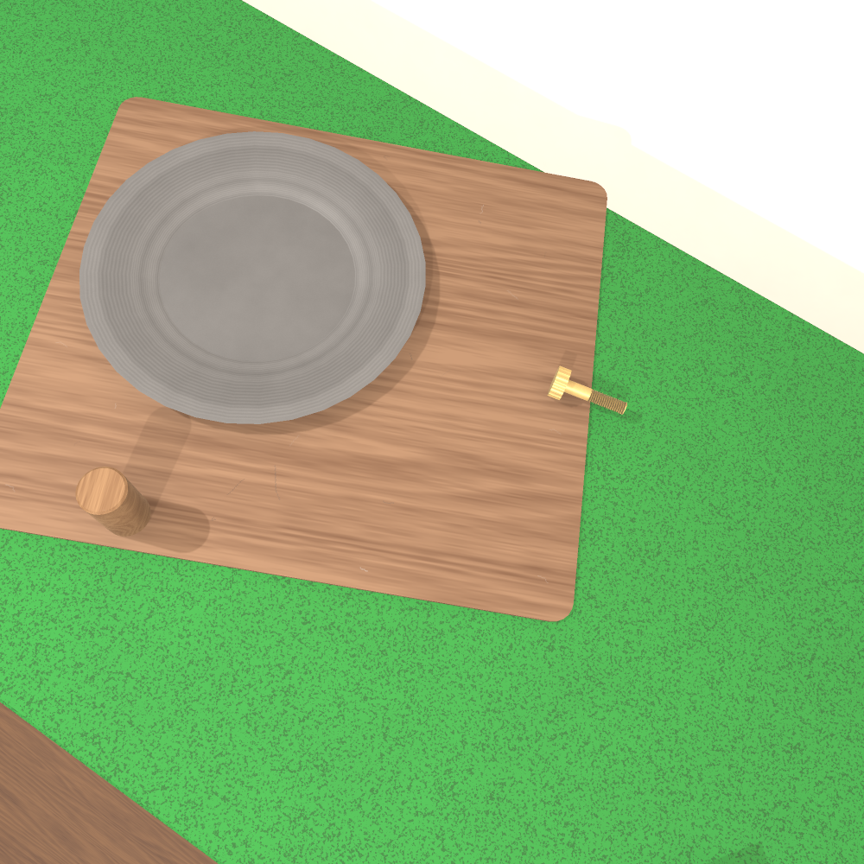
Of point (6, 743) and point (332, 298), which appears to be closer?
point (332, 298)

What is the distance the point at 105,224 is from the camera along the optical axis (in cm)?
58.3

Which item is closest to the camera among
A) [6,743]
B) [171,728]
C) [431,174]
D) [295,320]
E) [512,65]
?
[171,728]

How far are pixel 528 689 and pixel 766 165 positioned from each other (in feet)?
2.118

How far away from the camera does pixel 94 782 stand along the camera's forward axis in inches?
44.27

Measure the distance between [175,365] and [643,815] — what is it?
1.418 feet

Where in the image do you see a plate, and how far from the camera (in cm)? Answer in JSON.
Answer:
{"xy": [252, 277], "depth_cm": 59.0}

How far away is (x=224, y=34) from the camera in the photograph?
683 millimetres

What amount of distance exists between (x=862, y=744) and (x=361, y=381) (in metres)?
0.418

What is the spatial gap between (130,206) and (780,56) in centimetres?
61.4

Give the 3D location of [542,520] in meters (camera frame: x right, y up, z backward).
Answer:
(0.078, -0.063, -0.545)

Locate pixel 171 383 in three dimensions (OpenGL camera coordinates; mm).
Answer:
(-183, 34, -543)

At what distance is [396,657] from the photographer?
1.658 feet

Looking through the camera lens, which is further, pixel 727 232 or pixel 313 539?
pixel 727 232

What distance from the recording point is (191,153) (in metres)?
0.613

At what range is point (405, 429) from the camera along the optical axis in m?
0.561

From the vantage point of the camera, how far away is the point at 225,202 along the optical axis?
612mm

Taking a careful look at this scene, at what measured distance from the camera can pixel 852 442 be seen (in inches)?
23.35
